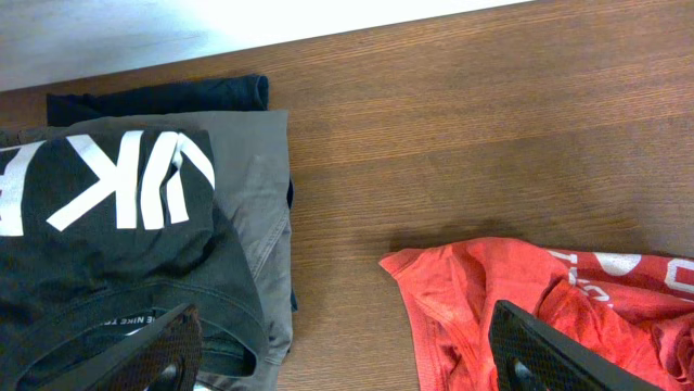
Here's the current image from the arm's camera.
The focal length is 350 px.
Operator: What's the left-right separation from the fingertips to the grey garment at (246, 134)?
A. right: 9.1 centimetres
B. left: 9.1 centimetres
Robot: B.
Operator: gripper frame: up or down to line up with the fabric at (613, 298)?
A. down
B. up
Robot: A.
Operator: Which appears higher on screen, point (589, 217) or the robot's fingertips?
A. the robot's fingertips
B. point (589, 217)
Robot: B.
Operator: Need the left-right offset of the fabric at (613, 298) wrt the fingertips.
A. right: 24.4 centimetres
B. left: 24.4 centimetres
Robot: A.
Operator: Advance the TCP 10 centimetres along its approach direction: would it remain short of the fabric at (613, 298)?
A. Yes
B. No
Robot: A.
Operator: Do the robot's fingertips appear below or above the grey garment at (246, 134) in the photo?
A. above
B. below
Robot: B.
